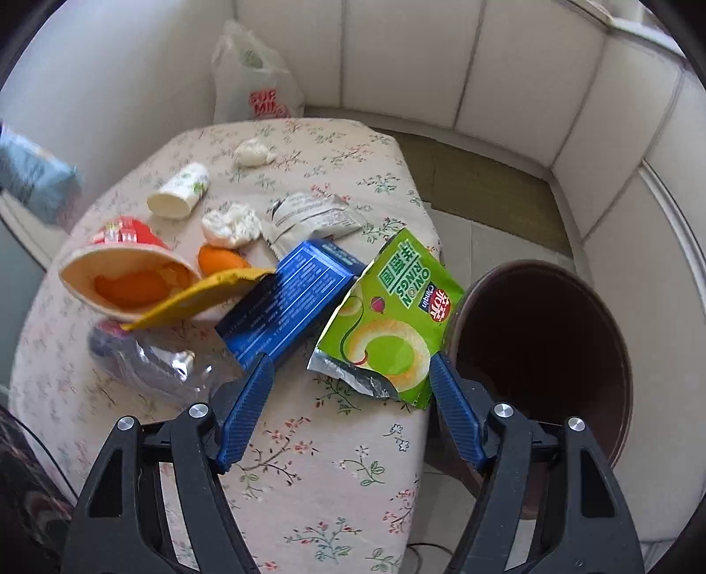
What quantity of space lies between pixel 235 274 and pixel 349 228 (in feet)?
0.498

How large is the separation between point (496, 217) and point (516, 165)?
1.139ft

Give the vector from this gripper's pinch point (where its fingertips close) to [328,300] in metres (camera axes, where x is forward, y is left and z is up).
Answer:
(0.071, 0.019, 0.027)

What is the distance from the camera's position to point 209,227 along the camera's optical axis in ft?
0.794

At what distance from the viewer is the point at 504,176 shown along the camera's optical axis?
0.796 m

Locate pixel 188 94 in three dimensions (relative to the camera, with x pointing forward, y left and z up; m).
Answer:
(0.557, 0.505, 0.593)

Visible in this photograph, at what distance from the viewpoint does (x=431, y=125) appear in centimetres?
80.7

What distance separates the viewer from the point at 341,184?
33.2cm

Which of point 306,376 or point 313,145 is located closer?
point 306,376

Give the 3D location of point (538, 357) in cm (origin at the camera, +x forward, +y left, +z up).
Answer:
(32.9, -27.6, -10.4)

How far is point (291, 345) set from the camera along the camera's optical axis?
0.190 m

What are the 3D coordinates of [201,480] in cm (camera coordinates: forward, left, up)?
(4.5, 3.6, -4.6)

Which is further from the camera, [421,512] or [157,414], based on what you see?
[421,512]

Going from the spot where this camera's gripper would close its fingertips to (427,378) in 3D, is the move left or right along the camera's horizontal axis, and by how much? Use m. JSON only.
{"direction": "right", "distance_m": 0.057}

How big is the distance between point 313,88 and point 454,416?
1034 millimetres

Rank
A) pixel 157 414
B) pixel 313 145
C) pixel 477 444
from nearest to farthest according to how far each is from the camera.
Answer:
pixel 477 444 → pixel 157 414 → pixel 313 145

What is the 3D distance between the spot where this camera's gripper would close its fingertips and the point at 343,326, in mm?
64

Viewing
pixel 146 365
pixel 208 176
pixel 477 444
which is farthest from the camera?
pixel 208 176

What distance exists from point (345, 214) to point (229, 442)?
26.0cm

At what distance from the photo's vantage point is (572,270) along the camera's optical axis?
2.005ft

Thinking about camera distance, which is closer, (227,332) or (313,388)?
(227,332)

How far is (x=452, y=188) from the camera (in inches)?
28.93

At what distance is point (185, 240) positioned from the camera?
0.280m

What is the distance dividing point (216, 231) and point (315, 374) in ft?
0.551

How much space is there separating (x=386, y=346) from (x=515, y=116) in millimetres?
912

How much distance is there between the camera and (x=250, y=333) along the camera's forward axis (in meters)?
0.184

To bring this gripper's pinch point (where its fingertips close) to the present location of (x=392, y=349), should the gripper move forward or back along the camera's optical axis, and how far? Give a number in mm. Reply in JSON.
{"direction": "forward", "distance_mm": 70}
